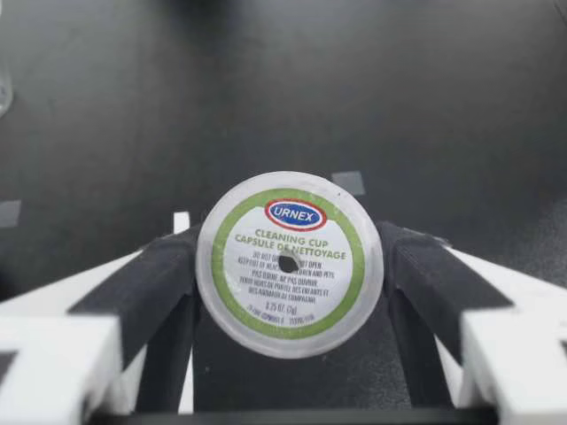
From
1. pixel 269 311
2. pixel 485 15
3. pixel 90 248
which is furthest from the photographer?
pixel 485 15

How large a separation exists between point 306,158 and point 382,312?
112 millimetres

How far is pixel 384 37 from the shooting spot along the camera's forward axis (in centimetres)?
42.3

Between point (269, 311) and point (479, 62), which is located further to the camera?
point (479, 62)

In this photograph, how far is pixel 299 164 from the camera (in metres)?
0.359

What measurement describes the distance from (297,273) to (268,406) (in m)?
0.189

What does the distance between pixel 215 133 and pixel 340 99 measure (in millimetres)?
89

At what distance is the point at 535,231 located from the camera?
339mm

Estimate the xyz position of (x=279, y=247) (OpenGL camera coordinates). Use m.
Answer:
(-0.004, -0.008, -0.114)

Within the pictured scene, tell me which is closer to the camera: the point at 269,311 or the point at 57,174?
the point at 269,311

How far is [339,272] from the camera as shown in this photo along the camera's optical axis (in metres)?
0.113

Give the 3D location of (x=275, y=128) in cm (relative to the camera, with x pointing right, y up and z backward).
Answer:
(-1.7, 5.4, -37.5)

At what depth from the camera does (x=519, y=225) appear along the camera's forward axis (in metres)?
0.341

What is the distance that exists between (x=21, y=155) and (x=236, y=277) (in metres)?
0.299

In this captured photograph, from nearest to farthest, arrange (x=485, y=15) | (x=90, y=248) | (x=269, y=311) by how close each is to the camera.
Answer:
(x=269, y=311) < (x=90, y=248) < (x=485, y=15)

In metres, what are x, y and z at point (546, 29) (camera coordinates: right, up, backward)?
(0.188, 0.139, -0.434)

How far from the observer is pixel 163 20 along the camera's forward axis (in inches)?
16.49

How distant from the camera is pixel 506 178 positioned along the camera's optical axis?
0.359m

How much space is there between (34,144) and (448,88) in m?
0.281

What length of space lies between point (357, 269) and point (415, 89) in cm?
30.7

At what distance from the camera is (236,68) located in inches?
15.64

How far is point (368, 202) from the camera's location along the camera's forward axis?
13.62 inches

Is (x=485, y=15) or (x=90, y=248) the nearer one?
(x=90, y=248)
